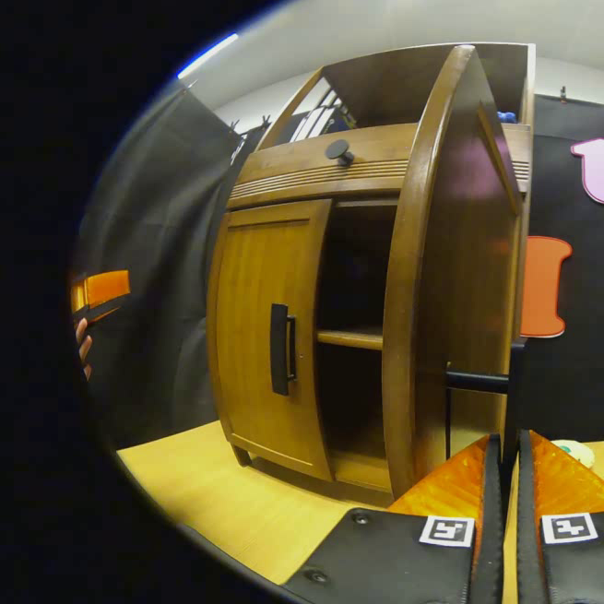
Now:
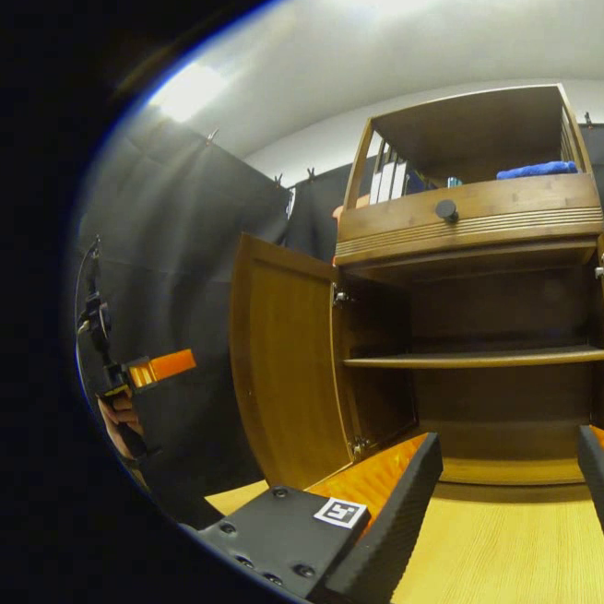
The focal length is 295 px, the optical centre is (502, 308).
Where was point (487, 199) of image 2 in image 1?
[391, 143]
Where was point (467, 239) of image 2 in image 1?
[355, 185]
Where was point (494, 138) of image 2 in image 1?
hidden
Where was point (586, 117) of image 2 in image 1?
[561, 91]
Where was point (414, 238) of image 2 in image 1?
[303, 181]
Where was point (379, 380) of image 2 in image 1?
hidden
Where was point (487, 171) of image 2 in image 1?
hidden
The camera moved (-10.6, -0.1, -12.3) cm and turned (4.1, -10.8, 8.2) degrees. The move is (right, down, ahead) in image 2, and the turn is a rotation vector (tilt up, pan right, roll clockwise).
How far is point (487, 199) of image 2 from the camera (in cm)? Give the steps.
Match in image 1: (391, 143)
Lens distortion: too large to triangulate
Depth ≈ 53.6 cm
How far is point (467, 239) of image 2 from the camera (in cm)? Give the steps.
Match in image 1: (355, 185)
Lens distortion: too large to triangulate
Depth ≈ 53.3 cm
